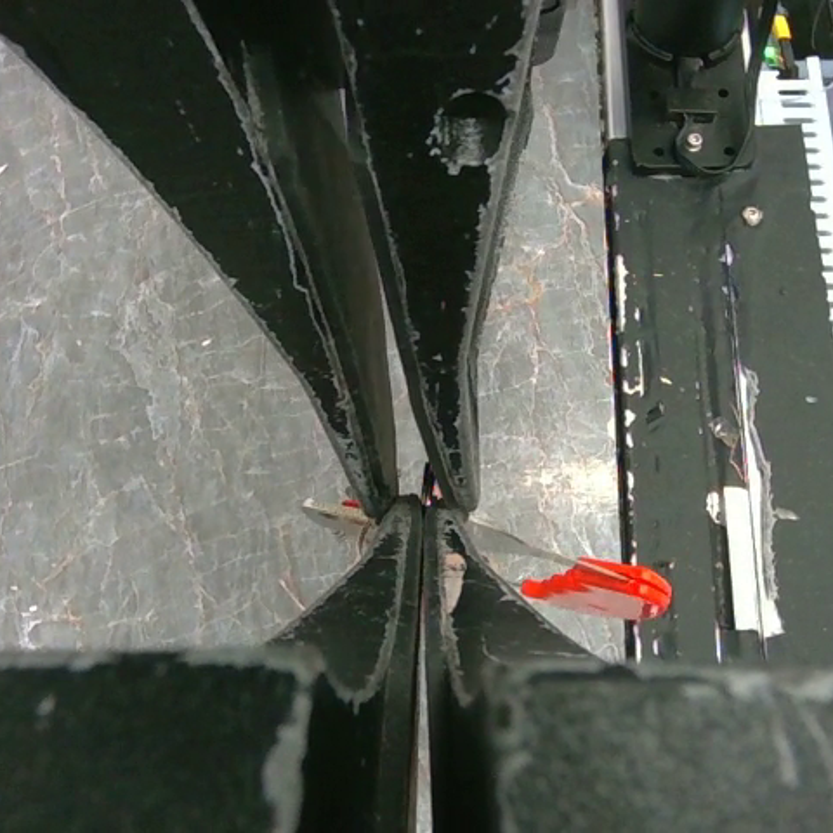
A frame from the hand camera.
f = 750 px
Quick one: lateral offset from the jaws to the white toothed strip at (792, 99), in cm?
right 21.8 centimetres
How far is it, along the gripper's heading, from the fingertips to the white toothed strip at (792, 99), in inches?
13.7 inches
